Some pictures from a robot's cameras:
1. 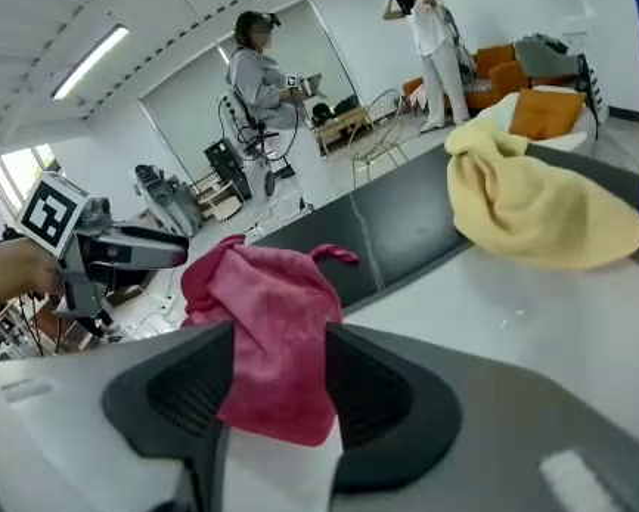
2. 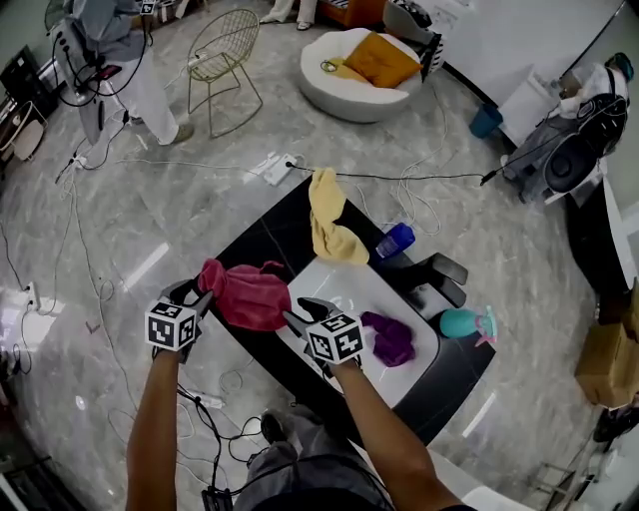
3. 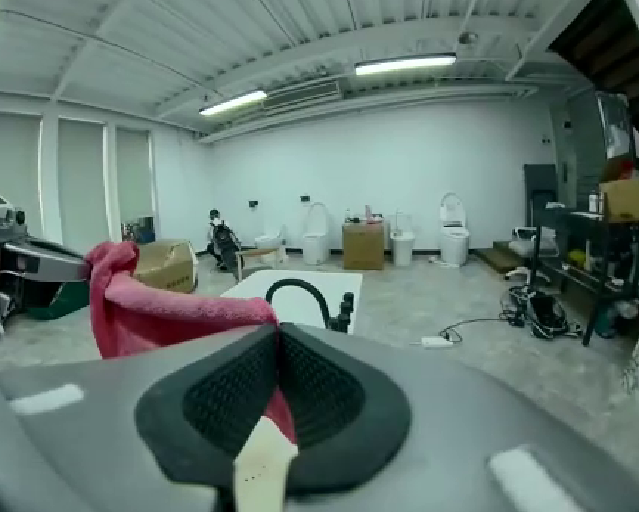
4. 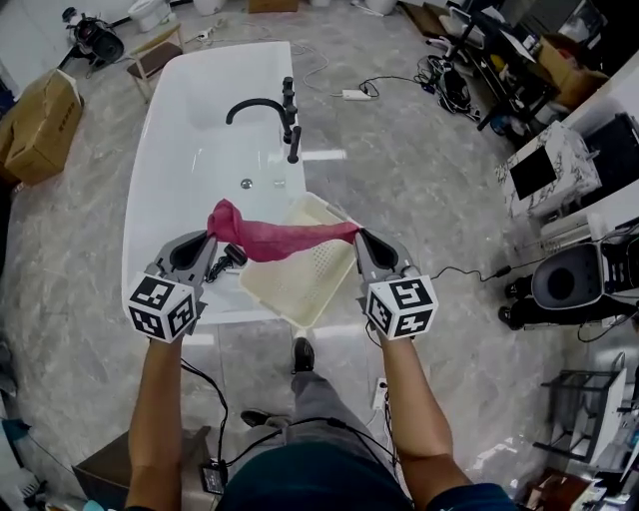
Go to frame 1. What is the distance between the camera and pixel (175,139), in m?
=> 3.21m
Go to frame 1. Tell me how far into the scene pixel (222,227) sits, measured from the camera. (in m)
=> 3.02m
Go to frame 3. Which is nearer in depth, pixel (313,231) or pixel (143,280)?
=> pixel (143,280)
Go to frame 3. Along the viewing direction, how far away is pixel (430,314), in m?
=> 2.13m
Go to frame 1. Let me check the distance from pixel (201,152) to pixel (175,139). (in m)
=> 0.59m
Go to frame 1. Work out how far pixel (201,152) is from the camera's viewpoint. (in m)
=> 3.48m
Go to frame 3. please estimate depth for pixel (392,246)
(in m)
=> 3.66m
